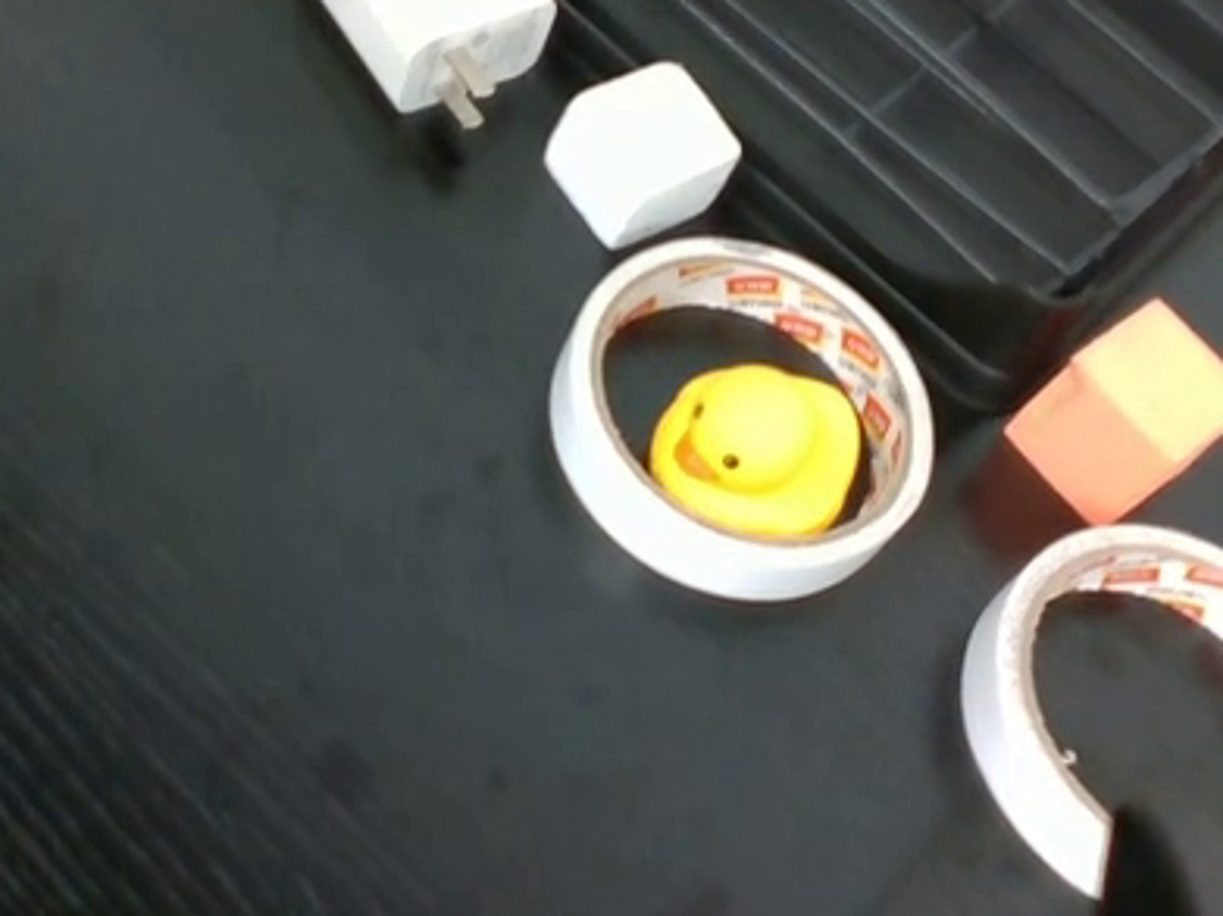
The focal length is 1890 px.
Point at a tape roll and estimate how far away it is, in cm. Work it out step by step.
Pixel: (758, 282)
Endpoints: (602, 282), (874, 554)
Span in pixels = sqrt((874 - 602)^2 + (554 - 282)^2) = 385 px
True span ≈ 9.1 cm
Depth = focal length * true span / span in pixels = 1890 * 9.1 / 385 = 44.7 cm
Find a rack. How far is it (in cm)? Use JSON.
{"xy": [1024, 110], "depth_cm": 54.5}
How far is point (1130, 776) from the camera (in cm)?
45.1
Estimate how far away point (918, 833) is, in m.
0.428
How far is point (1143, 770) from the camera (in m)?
0.453
